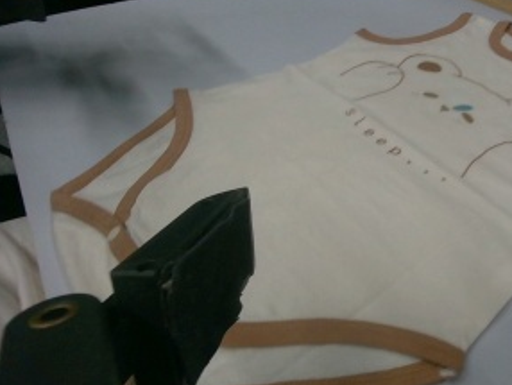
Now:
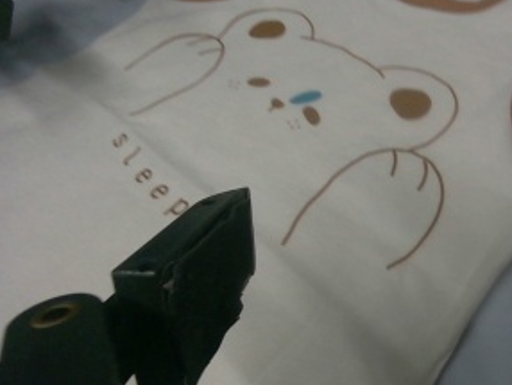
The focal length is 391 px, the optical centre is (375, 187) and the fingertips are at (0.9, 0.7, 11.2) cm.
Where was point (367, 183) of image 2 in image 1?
[507, 156]
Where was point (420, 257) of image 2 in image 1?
out of view
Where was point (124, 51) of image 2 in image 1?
[338, 64]
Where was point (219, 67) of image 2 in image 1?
[402, 82]
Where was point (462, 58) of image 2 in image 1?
out of view
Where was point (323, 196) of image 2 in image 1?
[481, 158]
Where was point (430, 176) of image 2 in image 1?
out of view
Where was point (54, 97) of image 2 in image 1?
[303, 82]
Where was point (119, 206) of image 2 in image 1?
[359, 145]
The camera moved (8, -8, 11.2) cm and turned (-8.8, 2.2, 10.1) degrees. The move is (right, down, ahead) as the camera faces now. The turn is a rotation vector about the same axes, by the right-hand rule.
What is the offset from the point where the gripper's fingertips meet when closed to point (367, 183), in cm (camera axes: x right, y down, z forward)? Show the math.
Same point in image 1: (507, 156)
Lens distortion: small
With the camera's turn undone = (507, 156) rotated by (8.8, -2.2, -10.1) degrees = (481, 73)
Disparity in x = 481 - 367 = 114 px
Pixels from centre = 481 - 375 = 106 px
Depth = (focal length · move right - pixels from centre · move ahead) / disparity = (391 · 8 - 106 · 11.2) / 114 = (3128 - 1187.2) / 114 = 1940.8 / 114 = 17.0 cm
Right of the camera = (x - centre x) · depth / focal length = (367 - 375) · 17.0 / 391 = -0.3 cm
Down from the camera = (y - centre y) · depth / focal length = (183 - 187) · 17.0 / 391 = -0.2 cm
Offset = (right, down, depth) - fingertips = (-0.3, -0.2, 17.0) - (0.9, 0.7, 11.2) = (-1.2, -0.9, 5.8) cm
Is that point where the fingertips would close? no
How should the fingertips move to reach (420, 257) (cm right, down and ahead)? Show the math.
Same point in image 1: out of view, so can't triangulate
Estimated depth ≈ 14.6 cm
Right of the camera = (x - centre x) · depth / focal length = (420 - 375) · 14.6 / 391 = 1.7 cm
Down from the camera = (y - centre y) · depth / focal length = (257 - 187) · 14.6 / 391 = 2.6 cm
Offset = (right, down, depth) - fingertips = (1.7, 2.6, 14.6) - (0.9, 0.7, 11.2) = (0.8, 1.9, 3.4) cm
Is that point where the fingertips would close? no
